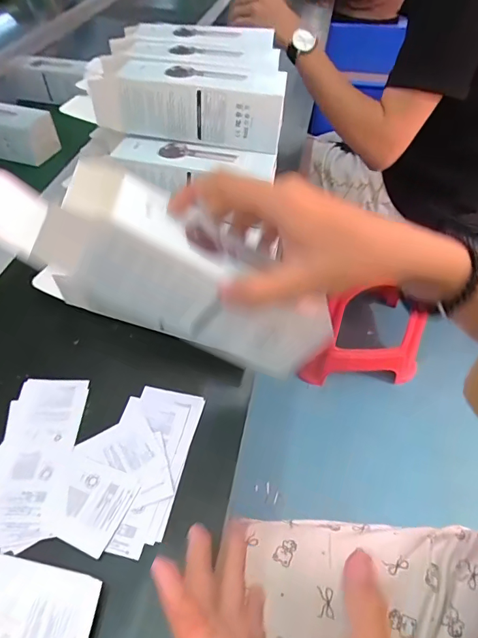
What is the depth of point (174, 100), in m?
0.40
